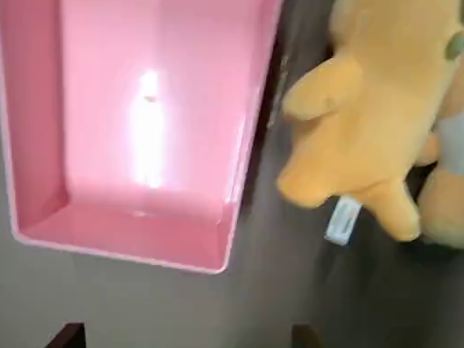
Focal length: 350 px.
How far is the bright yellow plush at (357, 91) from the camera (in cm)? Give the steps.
Actual span ≈ 12.4 cm
Endpoints: (304, 76), (435, 114)
Apparent span = √((435 − 304)² + (114 − 76)²) = 136 px
Distance = focal length × actual span / apparent span = 350 × 12.4 / 136 = 31.9 cm
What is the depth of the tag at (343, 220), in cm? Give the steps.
Actual span ≈ 4.7 cm
Endpoints: (334, 243), (352, 199)
Apparent span = √((352 − 334)² + (243 − 199)²) = 48 px
Distance = focal length × actual span / apparent span = 350 × 4.7 / 48 = 34.3 cm
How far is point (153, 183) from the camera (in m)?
0.46
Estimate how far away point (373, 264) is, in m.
0.49
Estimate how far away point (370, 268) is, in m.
0.50
